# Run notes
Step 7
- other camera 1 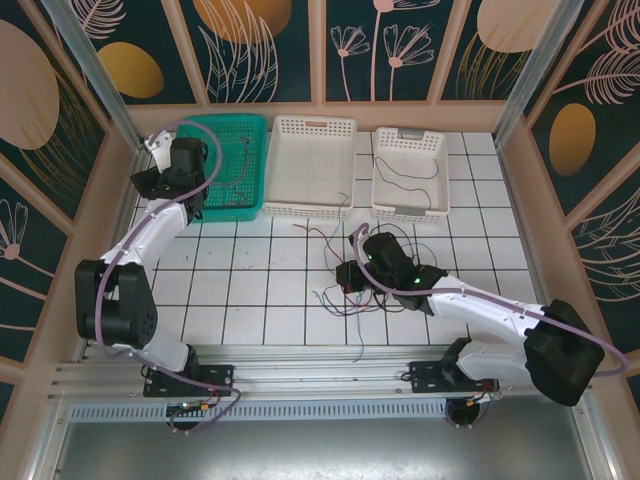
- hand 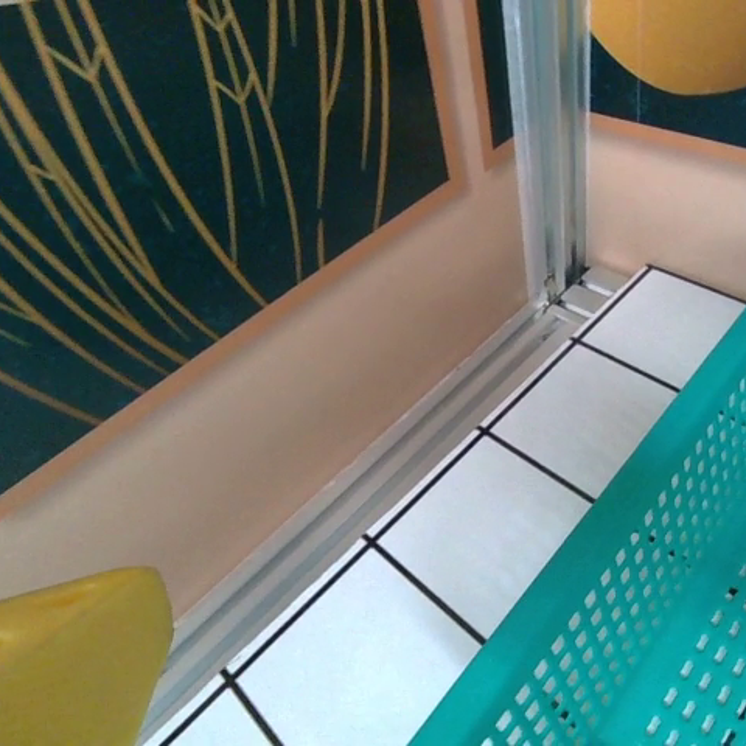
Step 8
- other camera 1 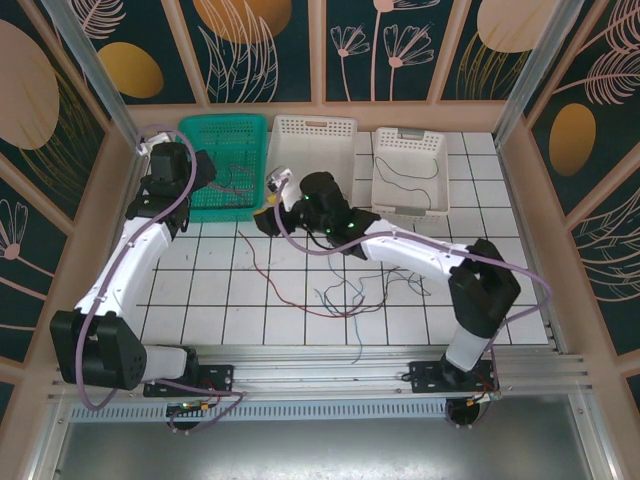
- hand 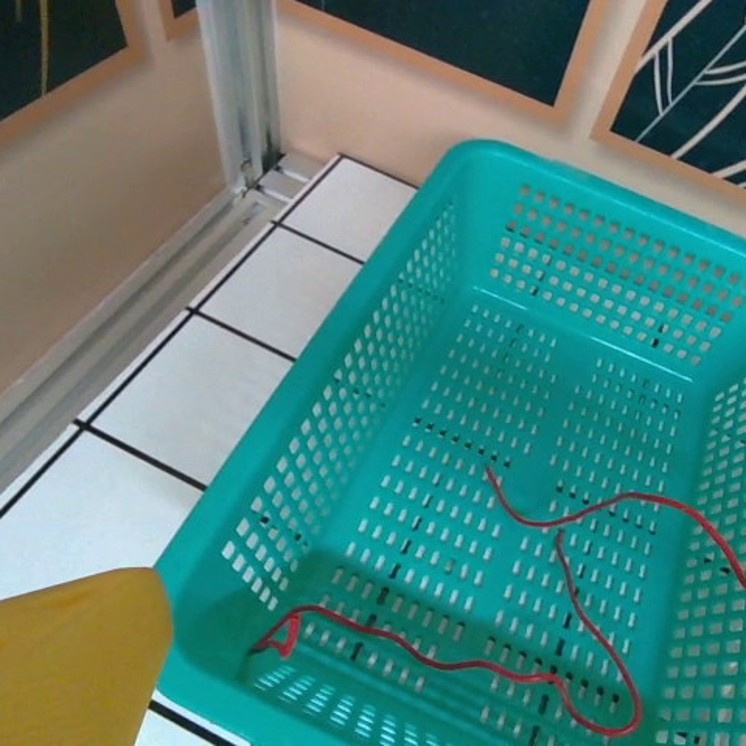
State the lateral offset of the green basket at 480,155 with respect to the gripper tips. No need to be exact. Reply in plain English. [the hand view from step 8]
Around 1 centimeter to the right.
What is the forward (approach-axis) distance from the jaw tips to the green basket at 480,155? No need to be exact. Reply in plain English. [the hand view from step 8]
The green basket at 480,155: 34 centimeters.
